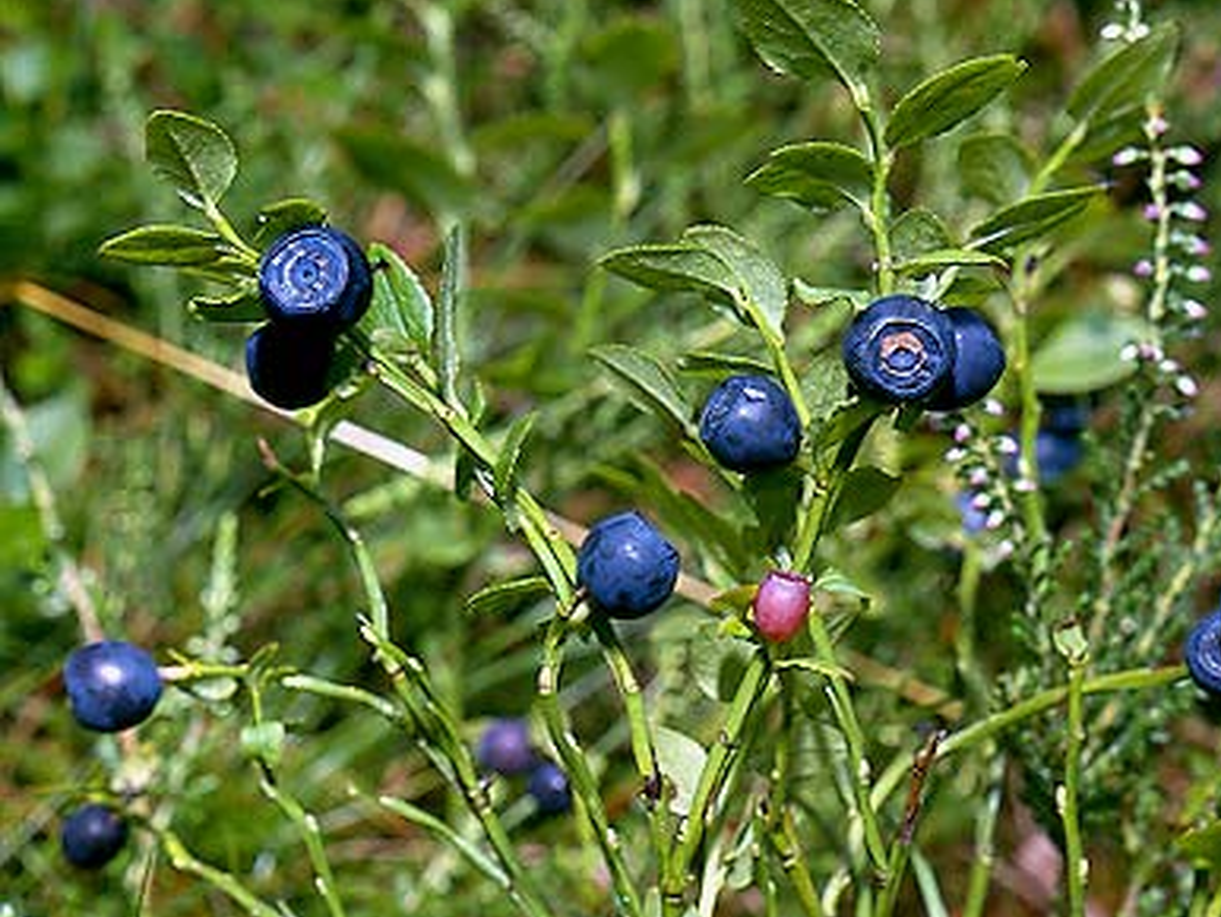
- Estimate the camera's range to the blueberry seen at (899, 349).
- about 24.7 centimeters
